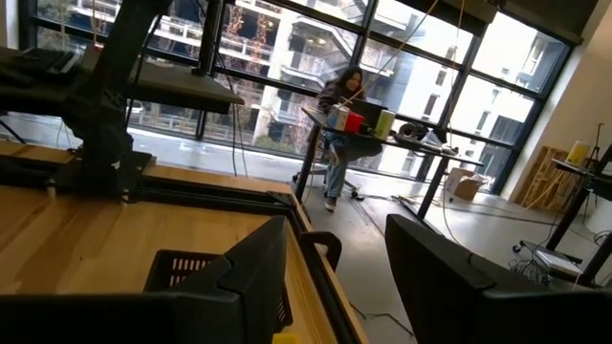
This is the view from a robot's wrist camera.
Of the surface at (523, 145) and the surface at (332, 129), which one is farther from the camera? the surface at (523, 145)
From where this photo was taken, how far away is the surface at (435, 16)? 3.51 m
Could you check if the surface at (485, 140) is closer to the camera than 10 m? yes
